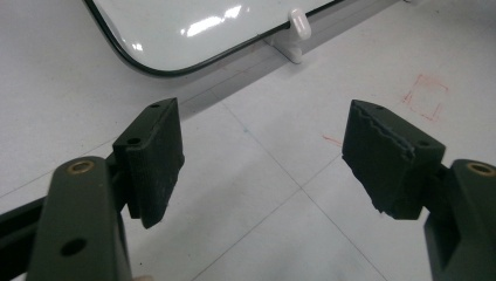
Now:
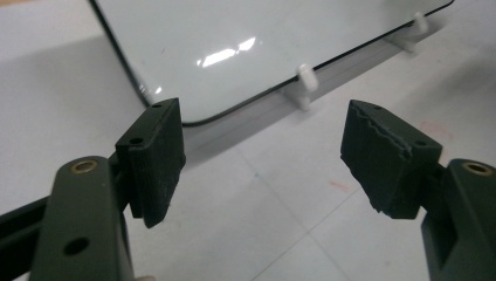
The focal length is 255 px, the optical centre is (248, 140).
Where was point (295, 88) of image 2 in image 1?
[286, 37]
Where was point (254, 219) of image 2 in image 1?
[244, 176]
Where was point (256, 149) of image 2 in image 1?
[245, 103]
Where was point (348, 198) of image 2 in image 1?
hidden
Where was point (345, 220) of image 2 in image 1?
[339, 175]
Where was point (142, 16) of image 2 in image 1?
out of view
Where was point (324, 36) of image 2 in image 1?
out of view
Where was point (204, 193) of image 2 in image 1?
[189, 151]
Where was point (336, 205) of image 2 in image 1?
[330, 160]
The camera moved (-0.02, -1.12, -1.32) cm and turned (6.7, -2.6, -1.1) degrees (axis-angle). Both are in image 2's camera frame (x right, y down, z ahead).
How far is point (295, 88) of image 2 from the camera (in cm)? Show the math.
In image 1: (286, 37)
Lens distortion: small
Without the rotation = (286, 37) rotated by (-6.7, 2.6, 1.1) degrees = (298, 70)
Shift in y = 70 − 88 = -18 px
Pixels from centre = 70 − 140 = -70 px
Depth = (focal length × move down − pixels from centre × move ahead) / shift = (255 × (-1.12) − (-70) × (-1.32)) / (-18) = (-285.6 − 92.4) / (-18) = -378 / (-18) = 21.0 cm
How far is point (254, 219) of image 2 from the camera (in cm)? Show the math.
In image 1: (244, 176)
Lens distortion: small
Without the rotation = (244, 176) rotated by (-6.7, 2.6, 1.1) degrees = (255, 207)
Shift in y = 207 − 219 = -12 px
Pixels from centre = 207 − 140 = 67 px
Depth = (focal length × move down − pixels from centre × move ahead) / shift = (255 × (-1.12) − 67 × (-1.32)) / (-12) = (-285.6 − (-88.44)) / (-12) = -197.16 / (-12) = 16.4 cm
